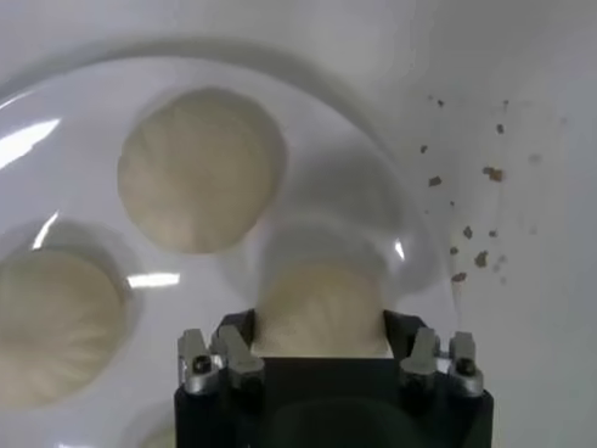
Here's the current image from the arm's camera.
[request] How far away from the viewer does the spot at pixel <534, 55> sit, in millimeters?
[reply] I'd estimate 267 mm.
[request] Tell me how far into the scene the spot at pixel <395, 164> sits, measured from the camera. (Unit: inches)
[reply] Looks like 9.9 in.
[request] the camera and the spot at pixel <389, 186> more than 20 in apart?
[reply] no
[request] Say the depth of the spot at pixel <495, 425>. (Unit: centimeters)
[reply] I'd estimate 27.9 cm.
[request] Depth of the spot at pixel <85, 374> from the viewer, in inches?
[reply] Roughly 9.0 in.
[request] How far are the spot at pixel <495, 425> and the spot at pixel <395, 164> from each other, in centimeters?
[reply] Best guess: 19.8 cm.
